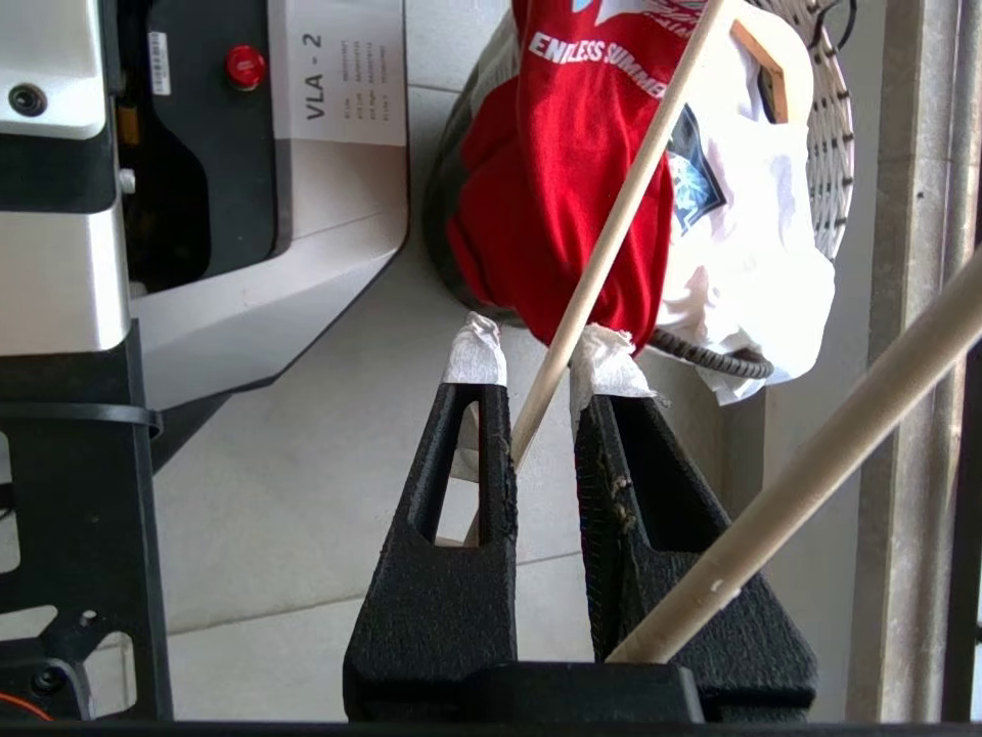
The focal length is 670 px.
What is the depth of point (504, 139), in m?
0.468
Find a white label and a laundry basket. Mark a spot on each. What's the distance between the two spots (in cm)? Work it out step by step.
White label: at (336, 37), depth ~ 48.4 cm
Laundry basket: at (831, 139), depth ~ 60.2 cm
Offset across the image ~ 42.6 cm
Depth offset = 60.2 - 48.4 = 11.8 cm
Straight-line distance = sqrt(offset across the image**2 + depth offset**2) = sqrt(42.6**2 + 11.8**2) = 44.2 cm
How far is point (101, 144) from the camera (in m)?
0.259
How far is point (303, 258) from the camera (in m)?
0.488
